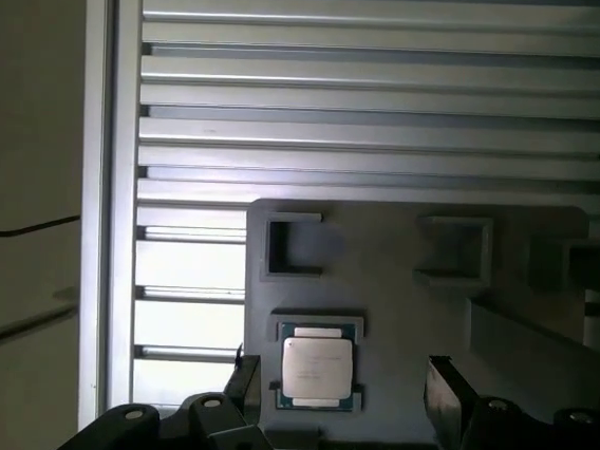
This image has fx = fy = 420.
shallower of the spot at pixel 533,369 and the single cpu seen at 317,364: the spot at pixel 533,369
the spot at pixel 463,185 range from camera: 27 centimetres
the spot at pixel 475,401 observed depth: 11 centimetres
viewer distance to the spot at pixel 64,87: 110 centimetres
distance camera to the spot at pixel 36,153: 110 centimetres
the spot at pixel 184,363 z distance from camera: 27 centimetres
estimated depth of the spot at pixel 397,244: 26 centimetres
